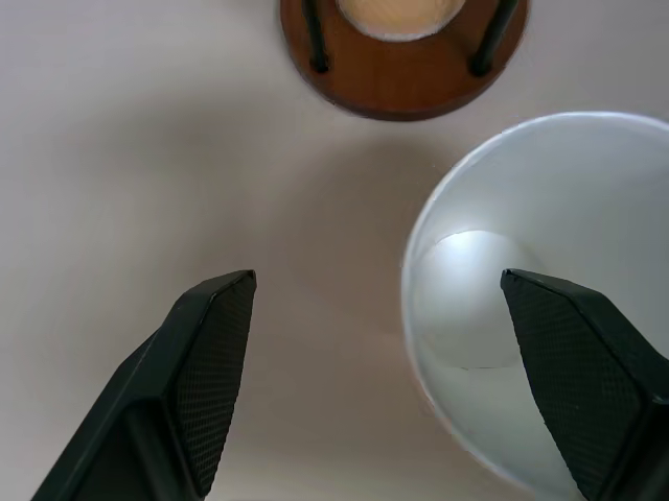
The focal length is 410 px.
Q1. How far into the scene is the surface at (243, 63), counting from the camera? Use centimetres. Roughly is fine. Digits only.
A1. 18

Q2. is the surface at (636, 136) closer than 5 cm to the camera
Answer yes or no.
A2. no

Q3. Which one is deeper in the image, the surface at (237, 285) or the surface at (231, 86)?
A3. surface at (231, 86)

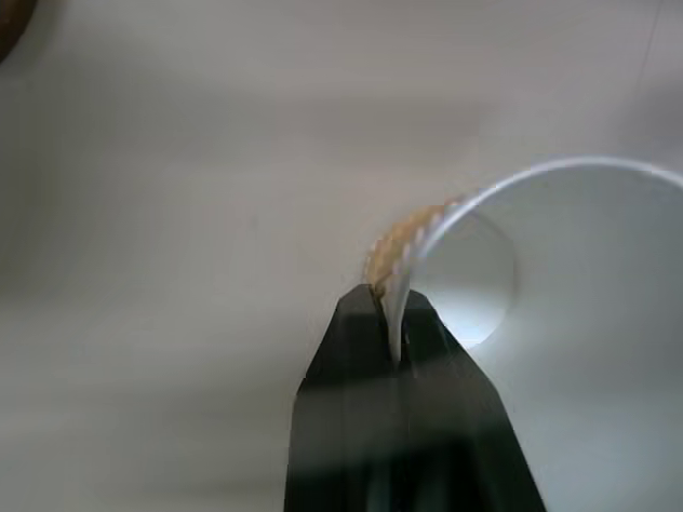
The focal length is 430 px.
Q4. How far into the scene is the surface at (273, 155), counting from the camera? Use centimetres. Roughly is fine. Digits only.
A4. 14

Q5. is the surface at (237, 244) closer than 7.7 cm to the camera
Answer yes or no.
A5. no

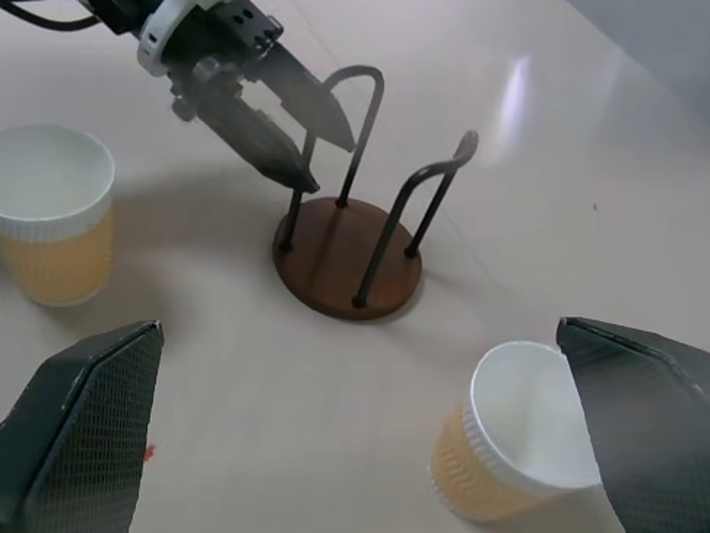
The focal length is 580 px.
Q6. How far into the scene is the surface at (2, 332), counting from the camera? Use centimetres. Roughly is fine. Digits only.
A6. 31

Q7. is the surface at (517, 263) closer than 27 cm to the camera
Answer yes or no.
A7. no

